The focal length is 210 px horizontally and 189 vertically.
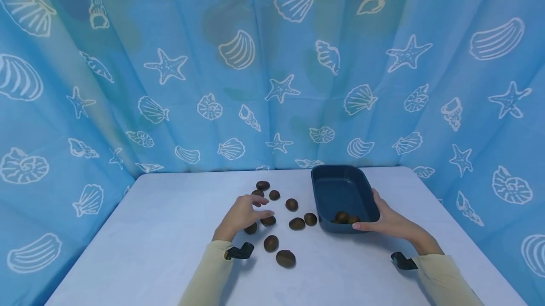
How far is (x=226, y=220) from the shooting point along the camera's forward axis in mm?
485

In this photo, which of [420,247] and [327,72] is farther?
[327,72]

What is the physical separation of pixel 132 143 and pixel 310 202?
63.1cm

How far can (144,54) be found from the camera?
0.512 meters

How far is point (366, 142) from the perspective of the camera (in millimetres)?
707

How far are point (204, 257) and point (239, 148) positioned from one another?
40.2 cm

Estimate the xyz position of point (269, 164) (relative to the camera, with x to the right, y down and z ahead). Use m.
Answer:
(0.005, 0.046, 0.774)

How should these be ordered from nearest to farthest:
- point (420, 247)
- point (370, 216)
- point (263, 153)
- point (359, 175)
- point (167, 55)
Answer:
point (420, 247) → point (167, 55) → point (370, 216) → point (359, 175) → point (263, 153)

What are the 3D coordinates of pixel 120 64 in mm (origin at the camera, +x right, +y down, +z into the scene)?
(-373, -251, 534)

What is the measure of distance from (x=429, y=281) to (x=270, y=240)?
1.102 feet

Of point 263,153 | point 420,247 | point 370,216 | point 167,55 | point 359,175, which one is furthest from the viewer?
point 263,153

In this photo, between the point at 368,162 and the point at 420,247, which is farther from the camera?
the point at 368,162

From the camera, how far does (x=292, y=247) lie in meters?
0.535

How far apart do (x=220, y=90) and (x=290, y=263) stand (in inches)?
20.80

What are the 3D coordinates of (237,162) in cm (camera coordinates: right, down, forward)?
(-11.2, 3.8, 77.8)

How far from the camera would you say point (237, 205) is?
0.512 meters

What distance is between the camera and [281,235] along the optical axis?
56.4 centimetres

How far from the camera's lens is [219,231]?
1.546ft

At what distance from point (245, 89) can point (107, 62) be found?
354mm

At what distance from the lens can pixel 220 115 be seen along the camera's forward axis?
0.647 metres

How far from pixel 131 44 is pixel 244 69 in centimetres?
26.8

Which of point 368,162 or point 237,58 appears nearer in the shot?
point 237,58

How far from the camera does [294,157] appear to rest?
0.755m
